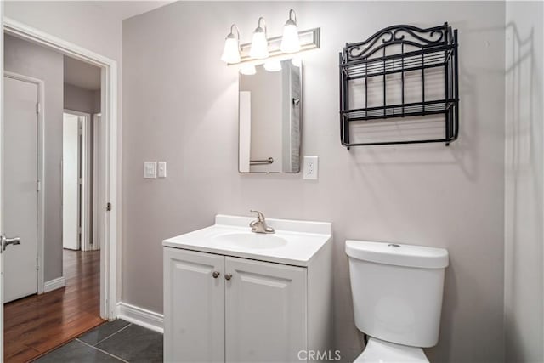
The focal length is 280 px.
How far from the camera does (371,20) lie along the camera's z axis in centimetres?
144

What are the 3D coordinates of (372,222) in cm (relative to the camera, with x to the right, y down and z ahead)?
(51, 21, 145)

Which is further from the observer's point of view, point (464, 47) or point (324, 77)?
point (324, 77)

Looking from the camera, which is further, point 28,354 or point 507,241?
point 28,354

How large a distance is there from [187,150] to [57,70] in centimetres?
195

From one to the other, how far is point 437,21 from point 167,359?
2.07m

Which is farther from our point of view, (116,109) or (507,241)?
(116,109)

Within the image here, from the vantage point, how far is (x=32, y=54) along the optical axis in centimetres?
257

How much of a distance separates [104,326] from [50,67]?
2414 mm

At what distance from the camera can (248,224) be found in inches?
67.5

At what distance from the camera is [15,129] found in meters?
2.43

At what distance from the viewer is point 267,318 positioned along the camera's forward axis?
1.17 meters

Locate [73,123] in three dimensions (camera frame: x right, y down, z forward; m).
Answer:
(-2.91, -0.85, 4.17)

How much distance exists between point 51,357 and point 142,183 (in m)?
1.17

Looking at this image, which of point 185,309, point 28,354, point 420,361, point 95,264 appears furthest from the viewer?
point 95,264

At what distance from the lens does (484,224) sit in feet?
4.16

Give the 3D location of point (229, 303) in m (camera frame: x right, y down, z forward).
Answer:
(-0.18, 0.53, 1.25)

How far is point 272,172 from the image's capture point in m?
1.62

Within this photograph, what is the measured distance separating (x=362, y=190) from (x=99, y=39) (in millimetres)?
2065

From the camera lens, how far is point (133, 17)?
2.13 meters

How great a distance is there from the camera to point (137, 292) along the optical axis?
7.02 ft

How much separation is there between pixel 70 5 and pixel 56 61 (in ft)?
4.03

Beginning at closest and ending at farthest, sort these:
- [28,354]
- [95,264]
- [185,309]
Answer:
[185,309] → [28,354] → [95,264]
